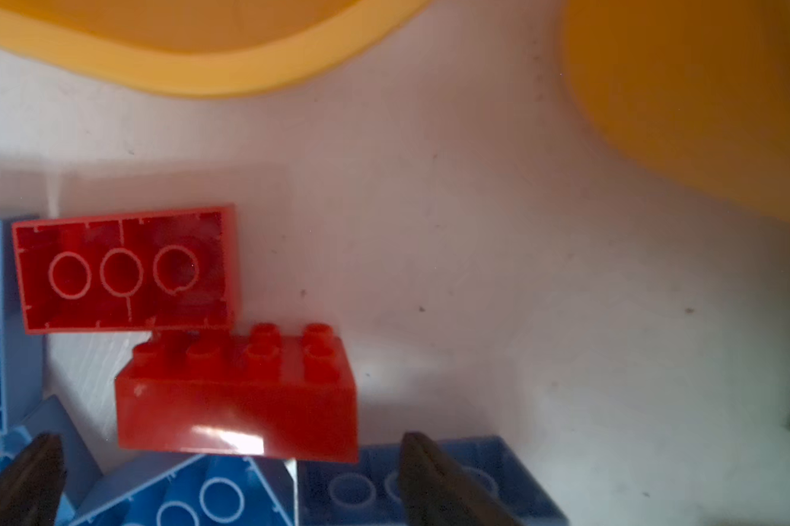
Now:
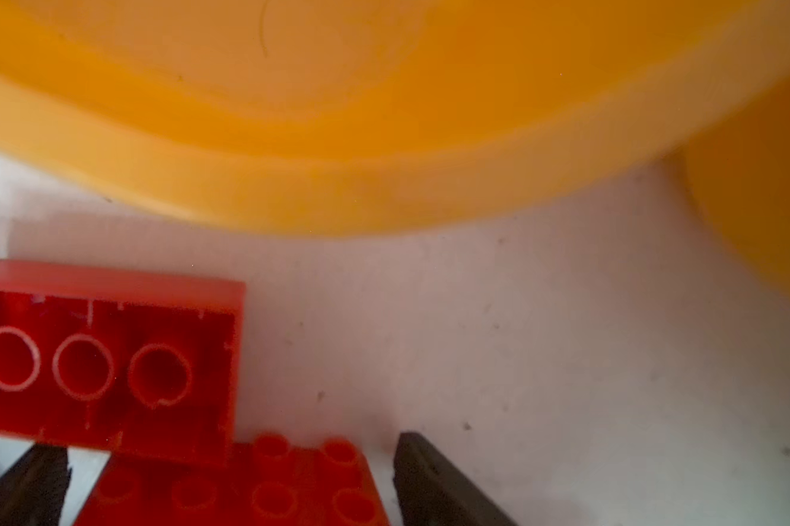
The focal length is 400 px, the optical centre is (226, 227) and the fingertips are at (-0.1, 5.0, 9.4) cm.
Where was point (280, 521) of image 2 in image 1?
[265, 361]
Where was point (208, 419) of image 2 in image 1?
[214, 299]
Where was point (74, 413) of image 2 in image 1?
[118, 309]
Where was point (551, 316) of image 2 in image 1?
[480, 213]
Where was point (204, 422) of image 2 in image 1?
[212, 302]
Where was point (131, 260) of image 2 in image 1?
[151, 201]
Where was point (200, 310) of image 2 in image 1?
[196, 213]
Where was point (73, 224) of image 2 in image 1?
[107, 187]
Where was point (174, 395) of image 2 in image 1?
[187, 283]
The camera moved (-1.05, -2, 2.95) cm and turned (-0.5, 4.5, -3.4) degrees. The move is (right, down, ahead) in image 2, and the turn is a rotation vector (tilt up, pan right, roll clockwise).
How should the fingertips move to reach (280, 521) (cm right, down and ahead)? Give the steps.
Match in image 1: (265, 361)
Lens distortion: small
Without the rotation = (265, 361) rotated by (0.5, -4.5, 3.4) degrees = (226, 358)
Disparity in y = 358 - 521 = -163 px
Pixels from centre = 358 - 227 = 131 px
Depth = (focal length × move down - pixels from centre × move ahead) / disparity = (400 × (-2) - 131 × 2.95) / (-163) = (-800 - 386.45) / (-163) = -1186.45 / (-163) = 7.3 cm
Right of the camera ≈ 1.0 cm
Down from the camera ≈ 5.0 cm
From the fingertips = (right, down, depth) - fingertips = (1.0, 5.0, 7.3) - (-0.1, 5.0, 9.4) = (1.1, 0.0, -2.1) cm
Between the fingers? yes
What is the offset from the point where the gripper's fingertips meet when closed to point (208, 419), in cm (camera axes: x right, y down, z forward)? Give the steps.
Match in image 1: (214, 299)
Lens distortion: small
Without the rotation = (214, 299) rotated by (0.5, -4.5, 3.4) degrees = (178, 294)
Disparity in y = 294 - 419 = -125 px
Pixels from centre = 294 - 227 = 67 px
Depth = (focal length × move down - pixels from centre × move ahead) / disparity = (400 × (-2) - 67 × 2.95) / (-125) = (-800 - 197.65) / (-125) = -997.65 / (-125) = 8.0 cm
Right of the camera ≈ -0.4 cm
Down from the camera ≈ 3.6 cm
From the fingertips = (right, down, depth) - fingertips = (-0.4, 3.6, 8.0) - (-0.1, 5.0, 9.4) = (-0.3, -1.4, -1.4) cm
Between the fingers? no
